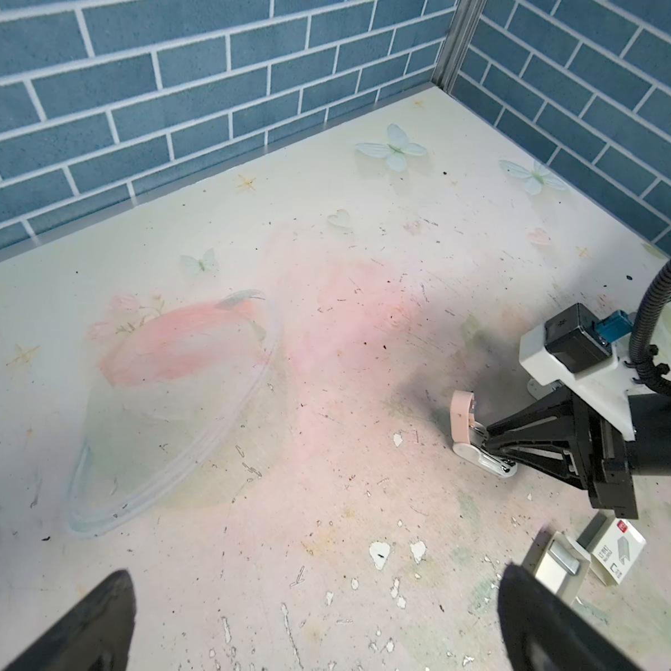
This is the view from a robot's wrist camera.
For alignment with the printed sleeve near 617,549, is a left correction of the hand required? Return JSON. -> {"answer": false}
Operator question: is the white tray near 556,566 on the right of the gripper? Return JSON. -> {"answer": true}
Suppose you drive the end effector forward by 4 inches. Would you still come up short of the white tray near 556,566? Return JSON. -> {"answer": true}
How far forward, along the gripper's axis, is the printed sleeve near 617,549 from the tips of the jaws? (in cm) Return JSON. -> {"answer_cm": 16.9}
